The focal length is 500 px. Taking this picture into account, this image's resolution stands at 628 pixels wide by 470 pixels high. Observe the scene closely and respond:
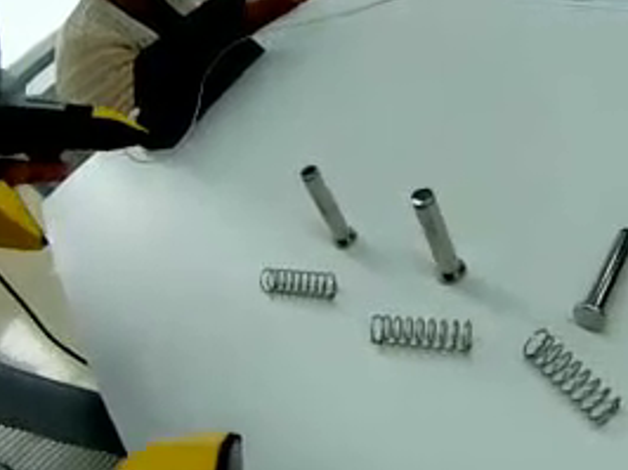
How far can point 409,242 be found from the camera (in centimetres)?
29.7

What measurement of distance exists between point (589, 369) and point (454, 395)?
6.3 cm

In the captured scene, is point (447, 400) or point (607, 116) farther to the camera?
point (607, 116)

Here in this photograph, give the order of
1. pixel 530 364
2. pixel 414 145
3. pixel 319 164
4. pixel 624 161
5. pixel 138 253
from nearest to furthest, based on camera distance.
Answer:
pixel 530 364, pixel 624 161, pixel 414 145, pixel 319 164, pixel 138 253

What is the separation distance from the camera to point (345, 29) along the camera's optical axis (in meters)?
0.63

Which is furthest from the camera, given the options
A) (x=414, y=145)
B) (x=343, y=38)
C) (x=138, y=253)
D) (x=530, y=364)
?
(x=343, y=38)

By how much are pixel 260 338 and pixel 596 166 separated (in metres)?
0.23

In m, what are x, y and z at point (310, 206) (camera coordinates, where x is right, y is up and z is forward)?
(-0.003, 0.021, 0.369)

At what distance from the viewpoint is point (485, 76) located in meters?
0.40

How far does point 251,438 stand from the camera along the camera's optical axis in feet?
0.82

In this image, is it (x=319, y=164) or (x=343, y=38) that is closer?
(x=319, y=164)

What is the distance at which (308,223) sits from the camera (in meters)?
0.36

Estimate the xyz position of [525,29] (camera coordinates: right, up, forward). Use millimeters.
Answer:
(203, 208, 435)

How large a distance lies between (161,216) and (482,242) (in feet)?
1.04

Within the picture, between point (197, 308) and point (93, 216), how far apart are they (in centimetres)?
28.8

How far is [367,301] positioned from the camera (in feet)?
0.92

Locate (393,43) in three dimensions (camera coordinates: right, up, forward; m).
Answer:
(0.082, 0.216, 0.529)

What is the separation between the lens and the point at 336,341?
26.9cm

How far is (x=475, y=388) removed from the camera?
21.1 cm

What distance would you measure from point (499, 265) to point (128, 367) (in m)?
0.26

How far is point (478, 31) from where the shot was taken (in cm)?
47.0

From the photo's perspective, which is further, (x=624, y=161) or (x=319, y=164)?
(x=319, y=164)

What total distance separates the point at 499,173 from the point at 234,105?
380 mm
